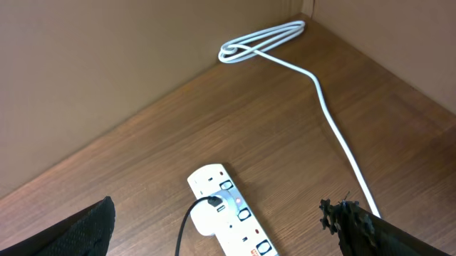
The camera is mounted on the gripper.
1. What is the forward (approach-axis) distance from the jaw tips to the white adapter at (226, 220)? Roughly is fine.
I'd say 0.17 metres.
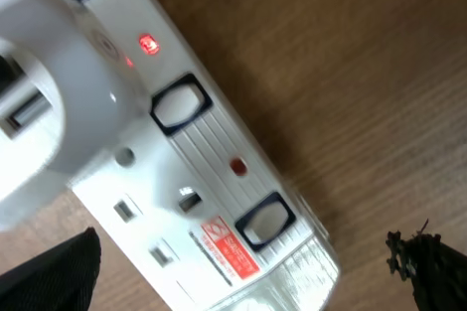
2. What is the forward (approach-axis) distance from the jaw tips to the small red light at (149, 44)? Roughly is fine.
I'd say 0.04 metres.
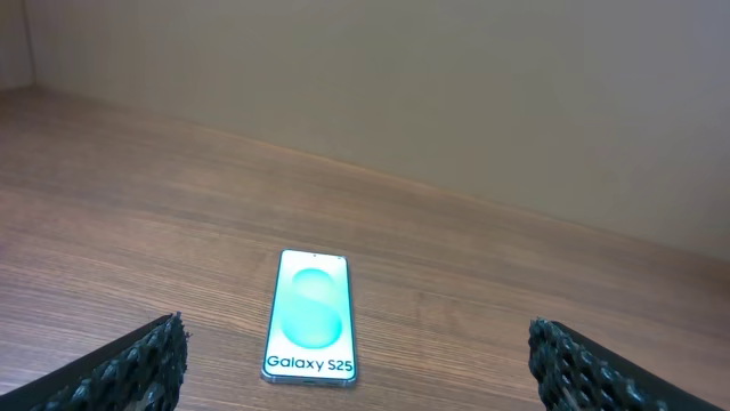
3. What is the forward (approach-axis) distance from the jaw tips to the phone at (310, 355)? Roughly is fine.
I'd say 0.13 metres.
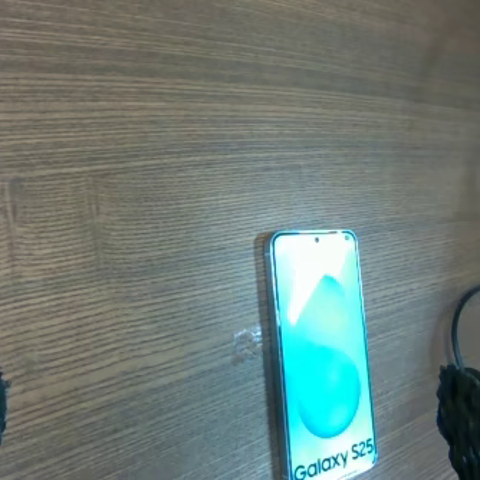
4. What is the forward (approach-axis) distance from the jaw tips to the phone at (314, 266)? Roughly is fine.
I'd say 0.17 metres.
